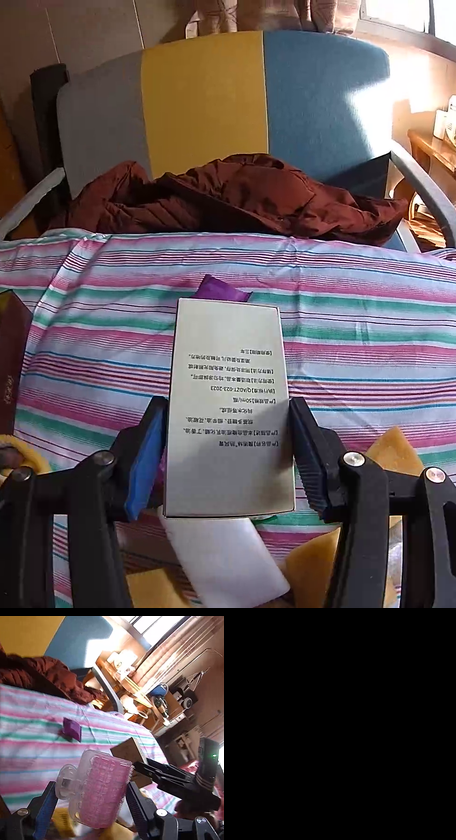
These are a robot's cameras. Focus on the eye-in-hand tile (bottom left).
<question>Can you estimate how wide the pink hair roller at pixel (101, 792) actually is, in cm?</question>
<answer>5.7 centimetres</answer>
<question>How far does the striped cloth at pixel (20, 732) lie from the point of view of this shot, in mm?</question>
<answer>286 millimetres</answer>
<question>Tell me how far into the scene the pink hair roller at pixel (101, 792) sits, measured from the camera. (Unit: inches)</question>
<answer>4.2 inches</answer>
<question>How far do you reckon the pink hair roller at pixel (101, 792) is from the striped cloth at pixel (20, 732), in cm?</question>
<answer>25.1 centimetres</answer>
